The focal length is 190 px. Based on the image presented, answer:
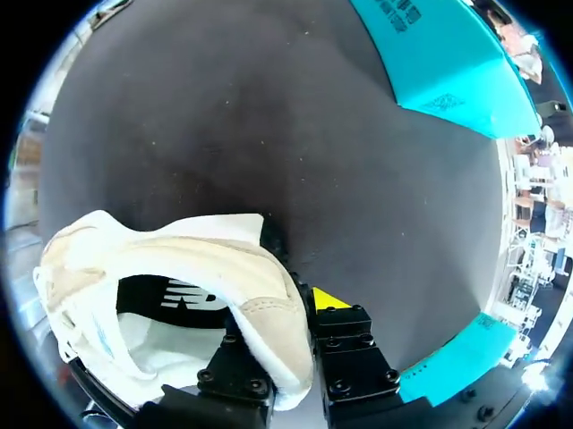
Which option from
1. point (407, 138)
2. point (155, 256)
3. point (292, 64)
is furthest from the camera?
point (407, 138)

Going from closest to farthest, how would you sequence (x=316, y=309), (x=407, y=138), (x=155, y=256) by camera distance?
1. (x=155, y=256)
2. (x=316, y=309)
3. (x=407, y=138)

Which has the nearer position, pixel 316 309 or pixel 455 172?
pixel 316 309

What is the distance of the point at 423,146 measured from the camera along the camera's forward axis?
0.554 feet

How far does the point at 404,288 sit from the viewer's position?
184 mm

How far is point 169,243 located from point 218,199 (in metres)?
0.071

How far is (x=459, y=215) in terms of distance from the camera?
19.2cm

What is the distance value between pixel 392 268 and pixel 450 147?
18.2cm

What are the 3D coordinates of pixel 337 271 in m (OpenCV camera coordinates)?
(0.034, 0.047, 0.165)

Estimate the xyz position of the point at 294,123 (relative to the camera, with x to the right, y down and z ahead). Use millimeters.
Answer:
(-4, -81, 144)

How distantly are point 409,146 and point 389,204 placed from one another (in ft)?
0.231

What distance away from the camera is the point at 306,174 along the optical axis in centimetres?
15.1

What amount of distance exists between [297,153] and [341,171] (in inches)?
1.59

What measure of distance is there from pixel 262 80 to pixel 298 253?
159 millimetres

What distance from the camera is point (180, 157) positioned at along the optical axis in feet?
0.430

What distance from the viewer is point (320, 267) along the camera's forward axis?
0.162 metres

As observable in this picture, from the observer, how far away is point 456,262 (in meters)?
0.200

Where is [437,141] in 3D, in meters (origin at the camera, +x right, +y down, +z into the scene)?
(0.171, -0.097, 0.172)

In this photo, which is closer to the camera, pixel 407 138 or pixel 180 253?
pixel 180 253

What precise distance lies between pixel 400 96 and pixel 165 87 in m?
0.245

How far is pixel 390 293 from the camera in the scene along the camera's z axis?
0.594 feet

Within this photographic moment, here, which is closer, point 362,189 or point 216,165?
point 216,165

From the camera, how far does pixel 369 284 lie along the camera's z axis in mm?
174
